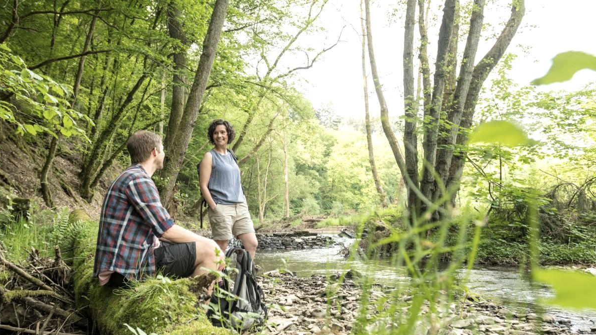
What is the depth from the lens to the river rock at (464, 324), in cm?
342.0
